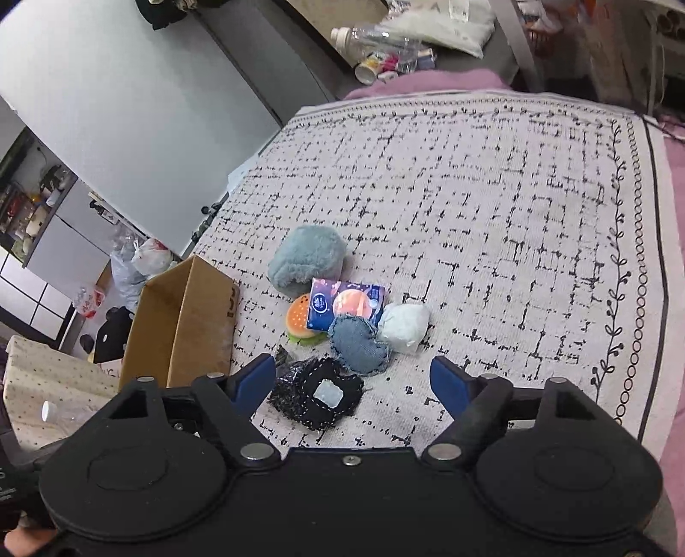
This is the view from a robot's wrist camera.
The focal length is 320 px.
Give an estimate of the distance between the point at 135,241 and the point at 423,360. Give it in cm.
Roughly 155.6 cm in a straight line.

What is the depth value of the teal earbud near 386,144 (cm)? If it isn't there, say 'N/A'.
N/A

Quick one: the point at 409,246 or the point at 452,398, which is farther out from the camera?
That's the point at 409,246.

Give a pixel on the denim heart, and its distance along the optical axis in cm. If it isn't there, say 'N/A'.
359,345, 27.7 cm

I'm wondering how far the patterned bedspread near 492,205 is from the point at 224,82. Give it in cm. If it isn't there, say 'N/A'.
Somewhere around 155.3 cm.

